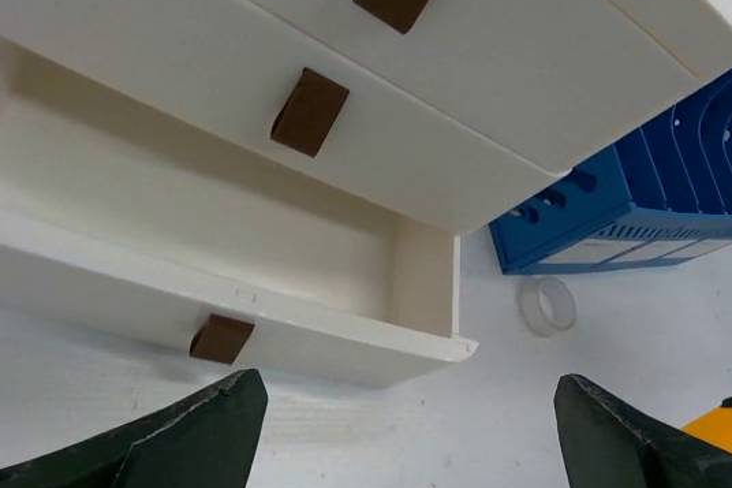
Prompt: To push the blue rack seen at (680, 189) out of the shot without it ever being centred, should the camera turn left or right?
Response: left

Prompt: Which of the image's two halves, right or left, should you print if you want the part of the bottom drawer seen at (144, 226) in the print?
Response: left

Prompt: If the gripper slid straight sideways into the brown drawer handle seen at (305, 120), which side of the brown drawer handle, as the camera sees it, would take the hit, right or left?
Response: right

